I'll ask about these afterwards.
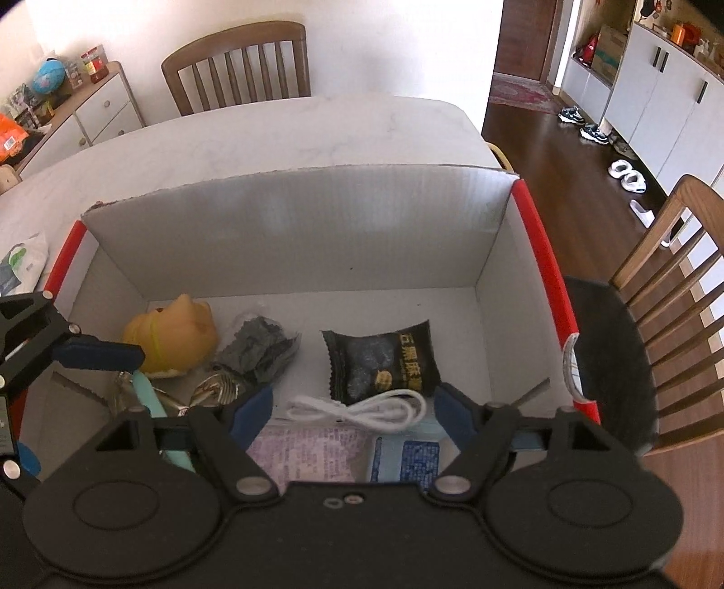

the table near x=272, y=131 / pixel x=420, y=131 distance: 18.1 centimeters.
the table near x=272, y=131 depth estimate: 37.1 centimeters.
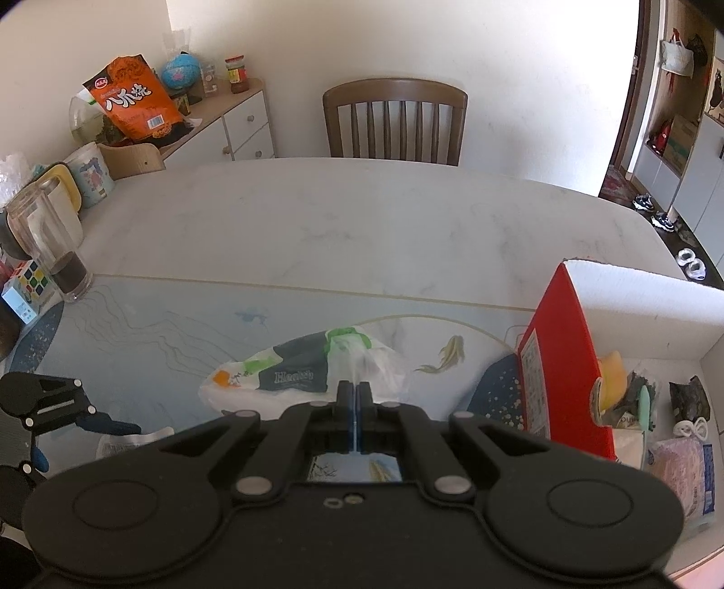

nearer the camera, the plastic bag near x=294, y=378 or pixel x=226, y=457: Pixel x=226, y=457.
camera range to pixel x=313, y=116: 104.0 centimeters.
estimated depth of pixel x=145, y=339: 31.1 centimeters.
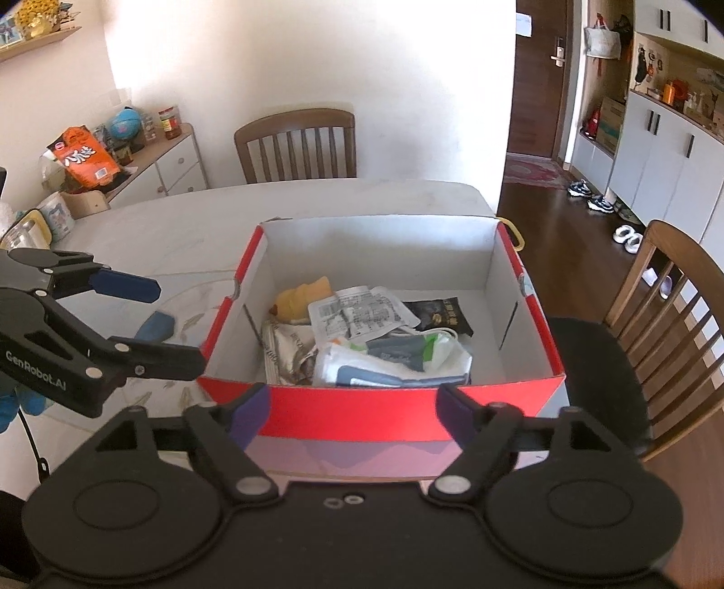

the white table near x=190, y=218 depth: 62.0 centimeters.
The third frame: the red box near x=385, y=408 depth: 23.2 centimeters.
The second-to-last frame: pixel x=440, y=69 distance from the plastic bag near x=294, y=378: 108.1 centimeters.
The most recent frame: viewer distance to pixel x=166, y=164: 101.1 centimeters.
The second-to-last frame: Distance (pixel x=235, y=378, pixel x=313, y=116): 113.5 centimeters.
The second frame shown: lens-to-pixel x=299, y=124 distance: 107.3 centimeters.
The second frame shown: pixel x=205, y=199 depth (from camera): 48.3 centimeters.
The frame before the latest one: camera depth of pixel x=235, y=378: 16.2 centimeters.
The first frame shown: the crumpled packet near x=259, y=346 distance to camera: 20.1 centimeters.
